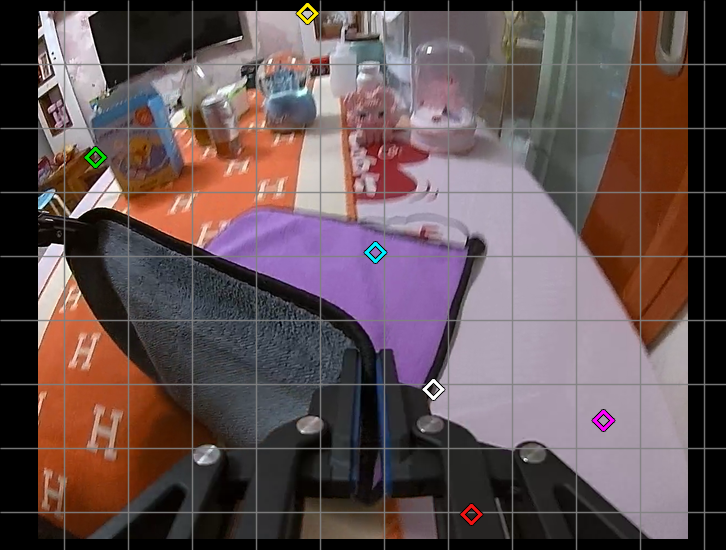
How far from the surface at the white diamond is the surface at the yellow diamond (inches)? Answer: 83.6 inches
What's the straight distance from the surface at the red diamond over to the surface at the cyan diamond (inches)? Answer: 11.6 inches
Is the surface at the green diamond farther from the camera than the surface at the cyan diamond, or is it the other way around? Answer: the surface at the green diamond
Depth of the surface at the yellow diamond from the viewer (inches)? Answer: 60.0 inches
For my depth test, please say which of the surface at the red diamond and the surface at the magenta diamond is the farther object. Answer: the surface at the magenta diamond
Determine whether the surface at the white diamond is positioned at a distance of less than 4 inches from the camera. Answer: no
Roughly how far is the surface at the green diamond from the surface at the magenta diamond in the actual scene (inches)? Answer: 119.8 inches
